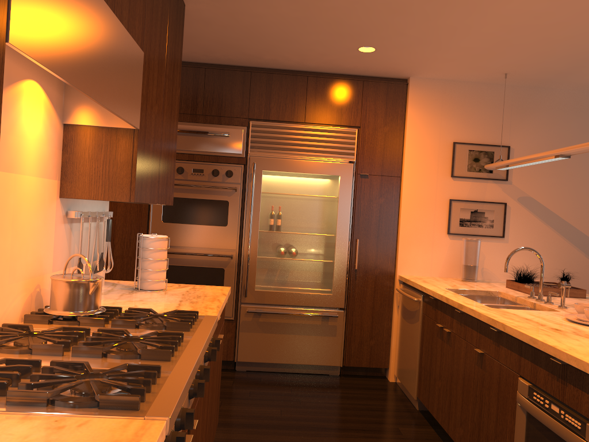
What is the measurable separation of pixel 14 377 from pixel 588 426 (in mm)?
1806

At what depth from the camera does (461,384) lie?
9.60 ft

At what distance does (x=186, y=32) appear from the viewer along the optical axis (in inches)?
141

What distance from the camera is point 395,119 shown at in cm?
435

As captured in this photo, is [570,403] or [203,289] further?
[203,289]

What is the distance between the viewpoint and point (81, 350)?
1.47m

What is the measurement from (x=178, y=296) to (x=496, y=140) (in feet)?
10.2

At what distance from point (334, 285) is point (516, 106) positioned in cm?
219

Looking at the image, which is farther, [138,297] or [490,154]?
[490,154]

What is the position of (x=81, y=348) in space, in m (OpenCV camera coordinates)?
(-0.61, 0.37, 1.47)

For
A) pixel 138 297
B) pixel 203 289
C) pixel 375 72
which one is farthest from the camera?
pixel 375 72

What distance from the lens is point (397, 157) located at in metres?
4.36

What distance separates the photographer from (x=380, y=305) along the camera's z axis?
14.3 feet

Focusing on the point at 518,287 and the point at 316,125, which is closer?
the point at 518,287

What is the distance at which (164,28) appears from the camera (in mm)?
2487

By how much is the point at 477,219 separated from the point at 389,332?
4.01ft

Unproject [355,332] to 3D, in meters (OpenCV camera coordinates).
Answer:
(0.52, 0.96, 4.36)

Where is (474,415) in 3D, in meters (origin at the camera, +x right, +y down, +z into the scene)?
(0.96, 1.04, 2.73)

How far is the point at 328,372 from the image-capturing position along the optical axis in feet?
14.5

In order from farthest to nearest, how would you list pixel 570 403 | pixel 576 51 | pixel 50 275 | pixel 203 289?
pixel 576 51, pixel 203 289, pixel 50 275, pixel 570 403

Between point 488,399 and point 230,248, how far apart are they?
2.37m

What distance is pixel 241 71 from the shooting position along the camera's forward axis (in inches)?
168

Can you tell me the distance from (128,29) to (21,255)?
0.90 meters
